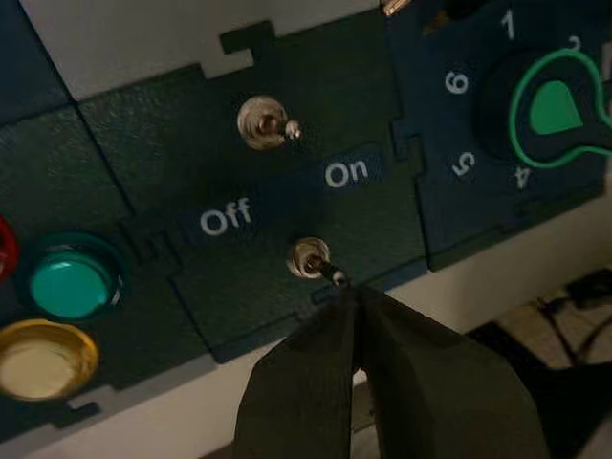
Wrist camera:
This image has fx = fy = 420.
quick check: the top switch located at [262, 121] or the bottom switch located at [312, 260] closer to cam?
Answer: The top switch is nearer the lens.
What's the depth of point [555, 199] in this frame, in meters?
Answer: The camera is 0.186 meters from point [555, 199].
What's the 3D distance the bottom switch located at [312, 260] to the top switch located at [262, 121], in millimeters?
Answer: About 55 millimeters, straight-line.
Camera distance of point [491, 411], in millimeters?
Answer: About 68 millimeters from the camera.
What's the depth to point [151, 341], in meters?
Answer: Point [151, 341] sits about 0.157 meters away.
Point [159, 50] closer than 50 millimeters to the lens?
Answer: no
